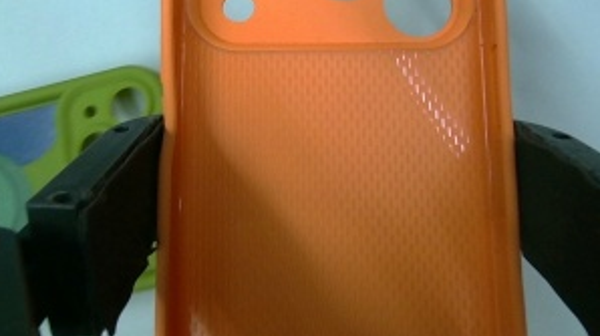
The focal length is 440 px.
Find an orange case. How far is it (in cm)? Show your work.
Pixel: (339, 218)
Edge pixels: (166, 108), (510, 108)
Apparent span = 510 - 166 = 344 px
Physical span ≈ 6.8 cm
Depth = focal length · physical span / apparent span = 440 · 6.8 / 344 = 8.7 cm
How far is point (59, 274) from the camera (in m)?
0.059
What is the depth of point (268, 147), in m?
0.091
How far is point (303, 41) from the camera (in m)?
0.093
